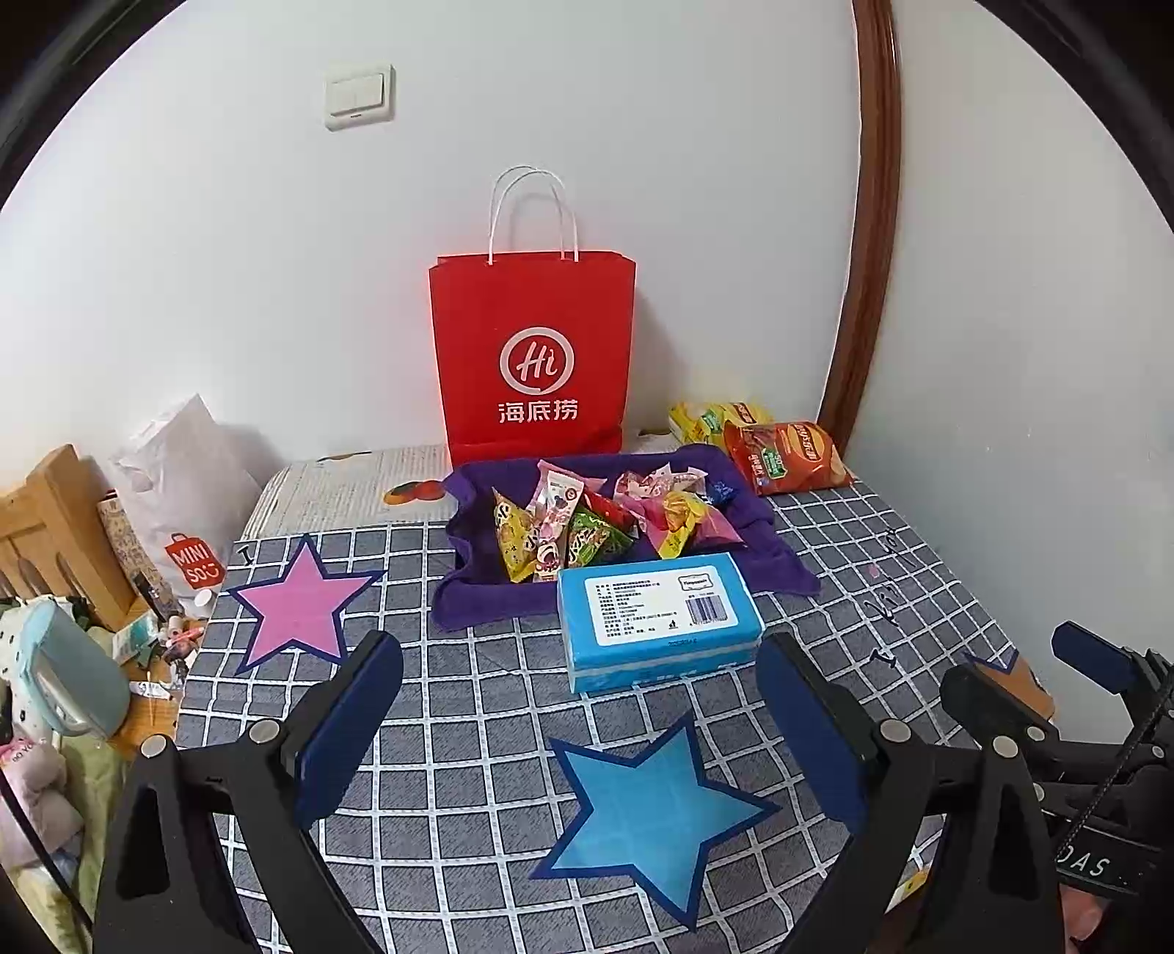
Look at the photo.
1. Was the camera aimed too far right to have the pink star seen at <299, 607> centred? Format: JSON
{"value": "yes"}
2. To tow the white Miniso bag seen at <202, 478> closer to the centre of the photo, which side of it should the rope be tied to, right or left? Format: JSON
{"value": "right"}
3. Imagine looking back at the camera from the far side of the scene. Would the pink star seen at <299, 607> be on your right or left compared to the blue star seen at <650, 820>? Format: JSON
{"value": "right"}
